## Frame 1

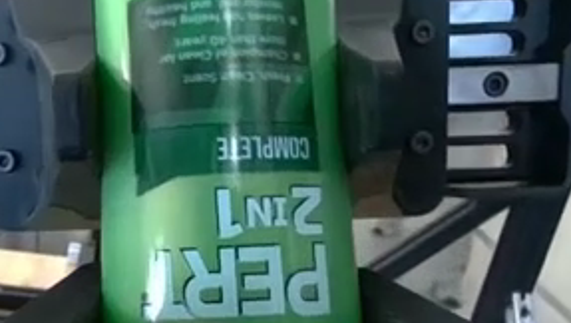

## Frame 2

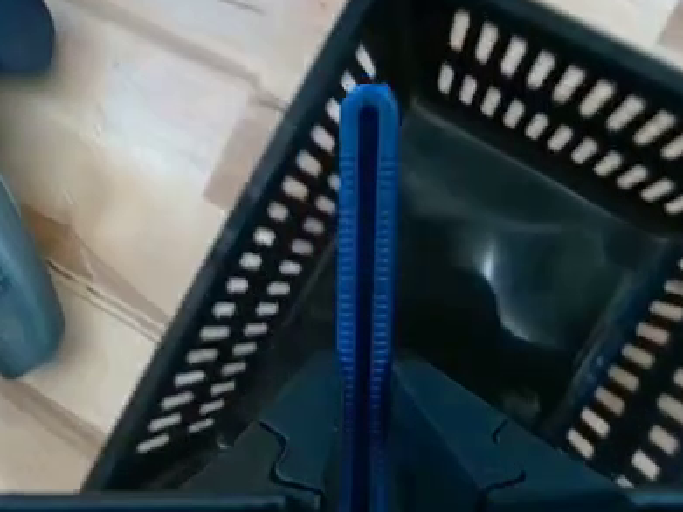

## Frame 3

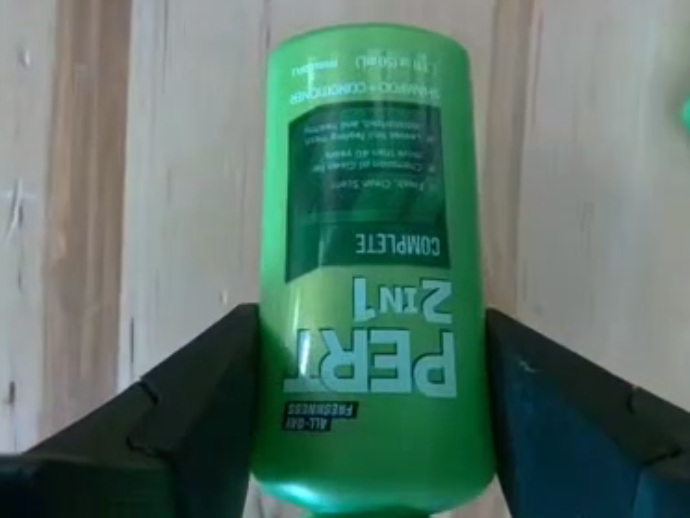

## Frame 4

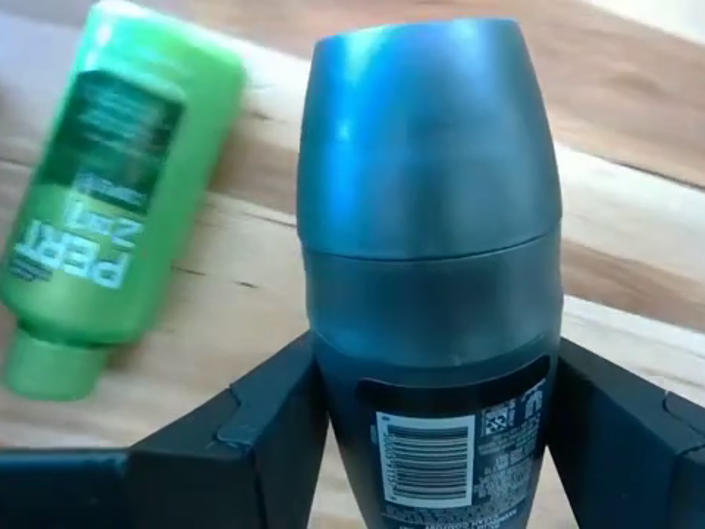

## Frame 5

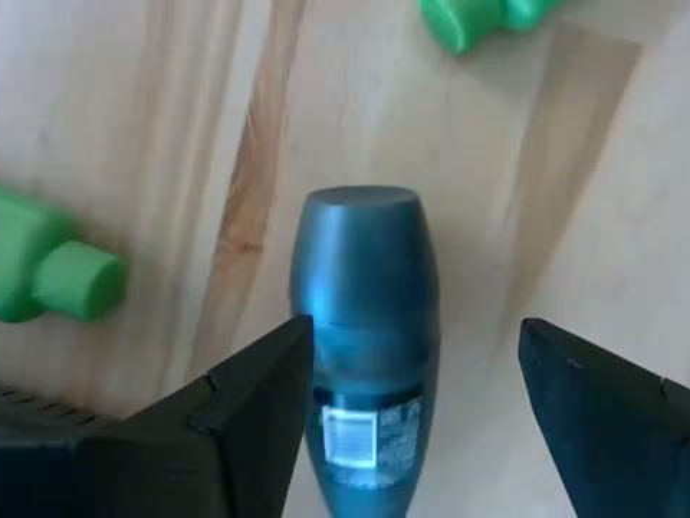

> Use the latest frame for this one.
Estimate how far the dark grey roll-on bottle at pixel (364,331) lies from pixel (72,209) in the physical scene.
approximately 4.5 inches
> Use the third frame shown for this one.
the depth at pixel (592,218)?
approximately 6.3 inches
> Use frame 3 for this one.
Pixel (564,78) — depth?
approximately 6.1 inches
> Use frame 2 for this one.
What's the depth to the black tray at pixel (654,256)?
approximately 6.5 inches
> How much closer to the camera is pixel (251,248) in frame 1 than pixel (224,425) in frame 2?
3.4 inches
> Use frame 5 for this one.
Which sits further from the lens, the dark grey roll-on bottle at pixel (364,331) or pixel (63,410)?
pixel (63,410)
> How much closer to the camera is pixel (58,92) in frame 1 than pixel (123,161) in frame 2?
3.9 inches
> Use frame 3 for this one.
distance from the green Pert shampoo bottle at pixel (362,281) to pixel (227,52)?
approximately 3.1 inches
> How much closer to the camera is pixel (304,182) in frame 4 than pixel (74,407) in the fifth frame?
3.5 inches
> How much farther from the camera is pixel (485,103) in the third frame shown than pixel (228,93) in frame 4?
1.0 inches
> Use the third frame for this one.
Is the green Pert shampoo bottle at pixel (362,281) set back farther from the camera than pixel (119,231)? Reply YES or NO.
NO
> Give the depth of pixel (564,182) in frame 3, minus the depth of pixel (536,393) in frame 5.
2.6 inches
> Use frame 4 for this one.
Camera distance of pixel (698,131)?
approximately 5.9 inches
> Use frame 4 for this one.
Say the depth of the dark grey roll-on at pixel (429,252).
approximately 2.6 inches
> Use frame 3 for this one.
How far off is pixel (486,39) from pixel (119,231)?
approximately 4.0 inches
